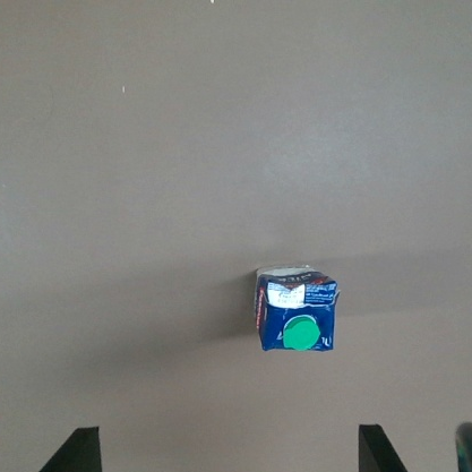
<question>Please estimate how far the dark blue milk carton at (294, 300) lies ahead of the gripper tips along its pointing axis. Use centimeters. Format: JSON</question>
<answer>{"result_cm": 23.7}</answer>
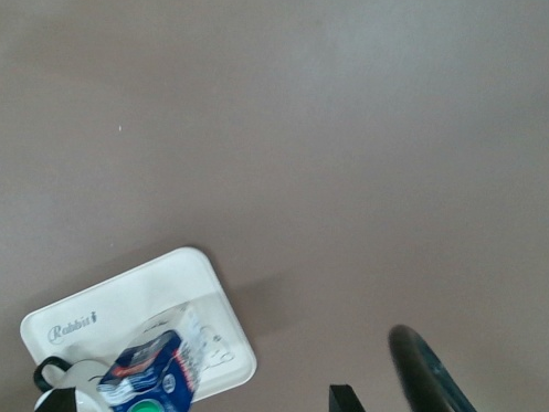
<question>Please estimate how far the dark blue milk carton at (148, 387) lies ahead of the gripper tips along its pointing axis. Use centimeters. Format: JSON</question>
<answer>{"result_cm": 23.7}</answer>
